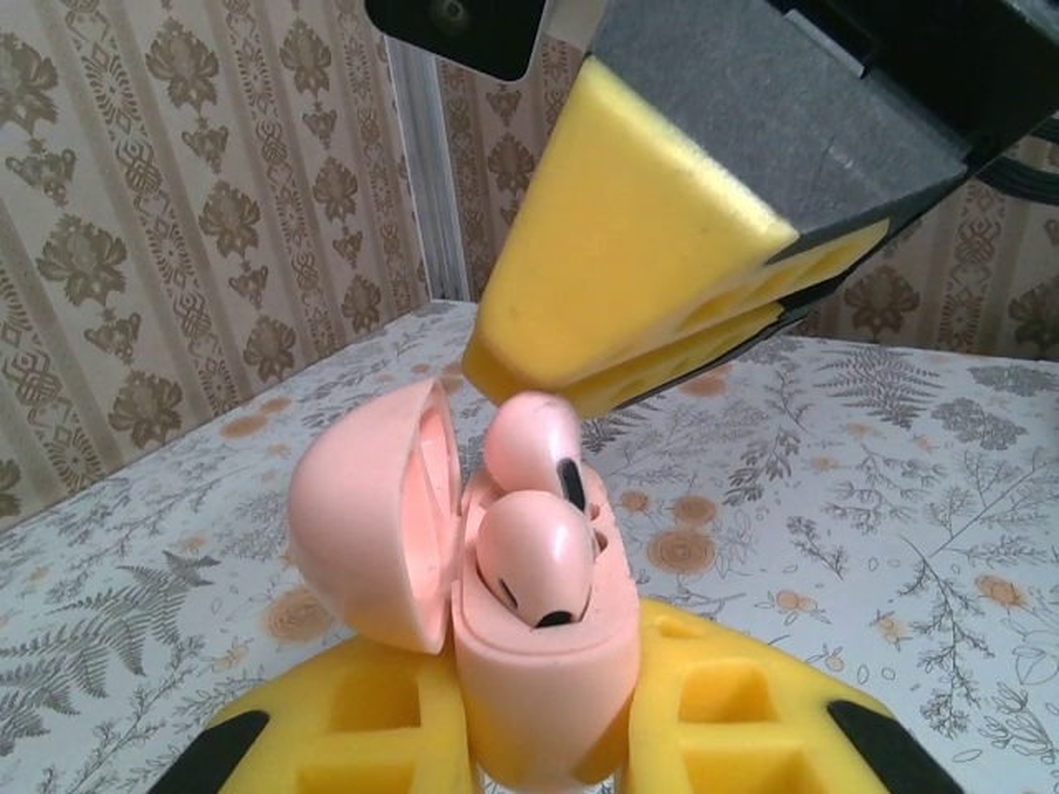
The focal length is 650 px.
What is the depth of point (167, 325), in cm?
58.8
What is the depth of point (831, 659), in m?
0.304
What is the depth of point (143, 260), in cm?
56.1
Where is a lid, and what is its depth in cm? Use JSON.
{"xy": [376, 483], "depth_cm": 6.2}
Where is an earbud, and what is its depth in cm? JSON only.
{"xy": [535, 546], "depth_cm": 6.5}
